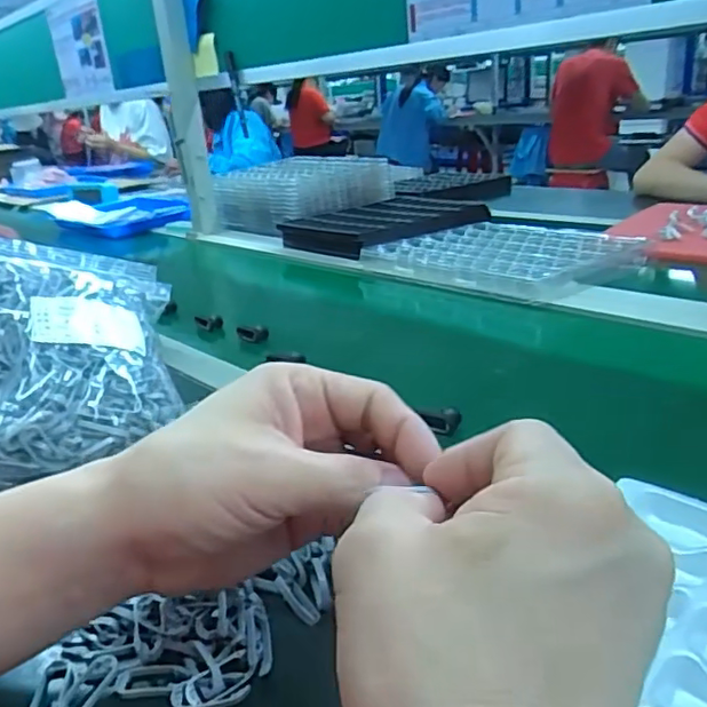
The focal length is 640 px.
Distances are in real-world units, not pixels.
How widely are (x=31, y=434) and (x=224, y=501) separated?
195mm

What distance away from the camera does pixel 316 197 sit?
1.144 metres

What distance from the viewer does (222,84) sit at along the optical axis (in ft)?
3.515

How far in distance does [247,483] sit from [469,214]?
2.869ft

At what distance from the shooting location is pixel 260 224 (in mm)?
1181

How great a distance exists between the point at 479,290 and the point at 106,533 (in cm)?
56.8

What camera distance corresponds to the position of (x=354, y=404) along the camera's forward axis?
26.4 centimetres

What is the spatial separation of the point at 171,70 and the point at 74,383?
2.898 feet

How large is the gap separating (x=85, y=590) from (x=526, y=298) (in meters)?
0.556

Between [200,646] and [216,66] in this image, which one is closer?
[200,646]

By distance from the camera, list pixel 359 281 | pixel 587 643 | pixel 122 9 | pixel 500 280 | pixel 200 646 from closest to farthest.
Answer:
1. pixel 587 643
2. pixel 200 646
3. pixel 500 280
4. pixel 359 281
5. pixel 122 9

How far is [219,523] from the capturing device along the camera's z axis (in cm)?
22.8

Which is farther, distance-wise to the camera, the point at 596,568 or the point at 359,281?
the point at 359,281

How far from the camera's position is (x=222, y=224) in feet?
4.035

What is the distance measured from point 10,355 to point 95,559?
0.718 ft

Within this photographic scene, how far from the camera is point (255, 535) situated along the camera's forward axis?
24.5 centimetres

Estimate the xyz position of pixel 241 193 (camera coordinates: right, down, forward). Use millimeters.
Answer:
(-207, -296, 1196)

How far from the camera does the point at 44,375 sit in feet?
1.260

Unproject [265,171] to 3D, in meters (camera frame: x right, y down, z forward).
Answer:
(-0.157, -0.328, 1.157)

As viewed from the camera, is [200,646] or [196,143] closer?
[200,646]

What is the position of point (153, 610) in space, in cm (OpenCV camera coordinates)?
(-9.1, 11.7, 29.4)

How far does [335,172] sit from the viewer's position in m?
1.148

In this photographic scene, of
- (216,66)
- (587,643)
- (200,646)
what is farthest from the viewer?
(216,66)
